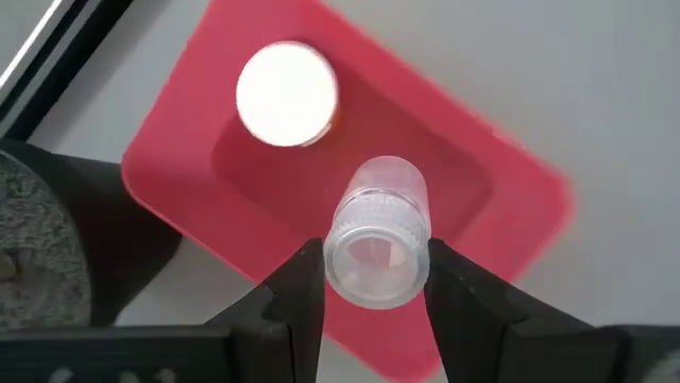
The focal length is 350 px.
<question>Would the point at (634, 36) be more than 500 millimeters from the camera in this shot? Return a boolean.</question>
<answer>False</answer>
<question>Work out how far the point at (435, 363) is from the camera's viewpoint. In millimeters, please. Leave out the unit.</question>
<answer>190</answer>
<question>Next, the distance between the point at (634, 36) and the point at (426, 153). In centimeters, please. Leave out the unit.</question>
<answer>15.1</answer>
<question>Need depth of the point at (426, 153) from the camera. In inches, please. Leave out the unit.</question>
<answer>9.3</answer>
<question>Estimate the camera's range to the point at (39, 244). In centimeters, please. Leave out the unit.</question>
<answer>16.6</answer>
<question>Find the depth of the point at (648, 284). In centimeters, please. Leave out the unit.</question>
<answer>23.5</answer>
